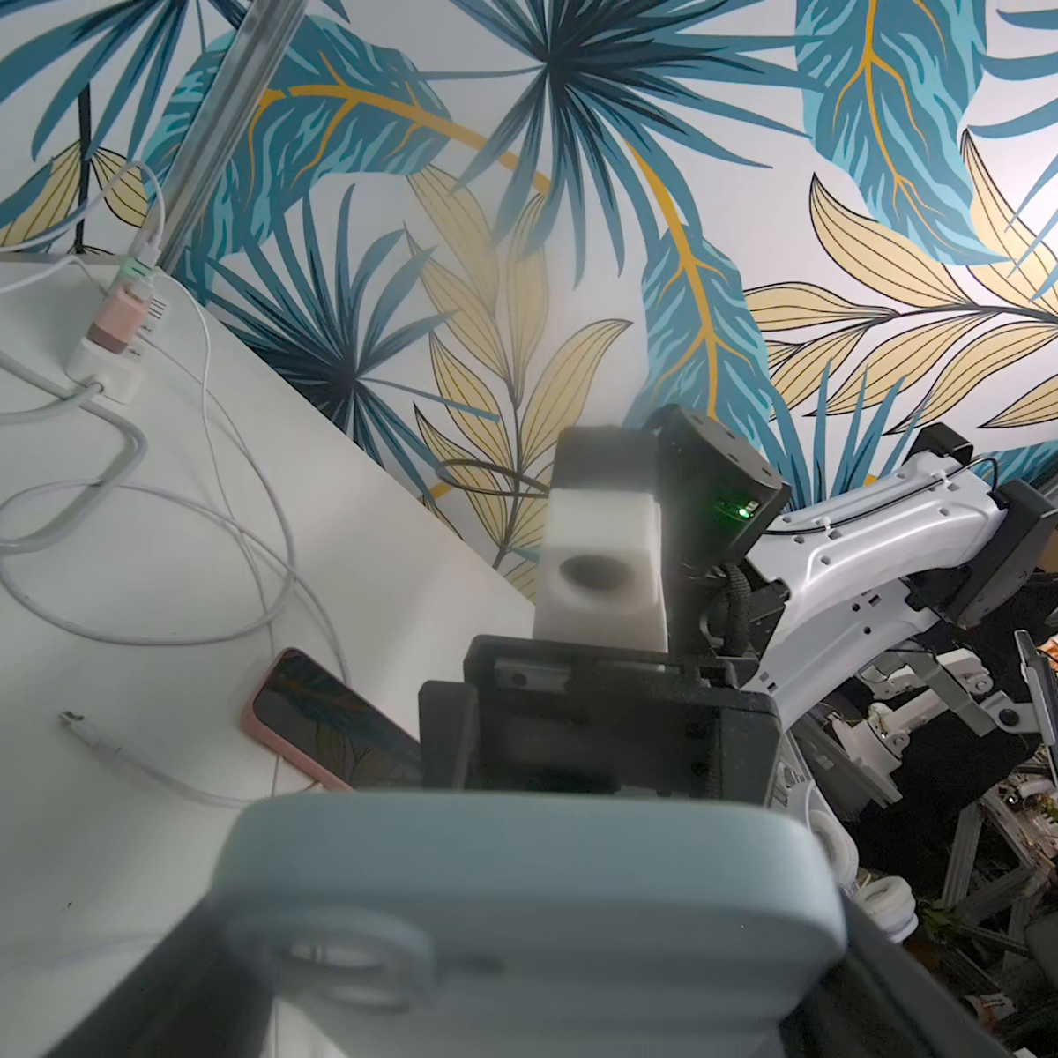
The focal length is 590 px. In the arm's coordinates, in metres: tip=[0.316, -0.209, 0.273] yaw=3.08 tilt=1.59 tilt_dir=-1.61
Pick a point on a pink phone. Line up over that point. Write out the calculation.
Pink phone: pixel (307, 714)
Where the gripper would land: below the picture
Gap right in the picture ≈ 0.013 m
Gap up in the picture ≈ 0.250 m
Picture right, in the arm's axes = (cos(yaw), sin(yaw)) = (cos(3.08), sin(3.08)) = (-0.998, 0.062)
Picture up, in the arm's axes = (-sin(yaw), cos(yaw)) = (-0.062, -0.998)
Move = gap right × picture right + gap up × picture up = 0.013 × (-0.998, 0.062) + 0.250 × (-0.062, -0.998) = (-0.028, -0.249) m
Goal = tip + move = (0.316, -0.209) + (-0.028, -0.249) = (0.288, -0.458) m
Length of the move = √((-0.028)² + (-0.249)²) = 0.251 m
Lined up before moving (within 0.02 m)? 0.251 ≥ 0.02, so no
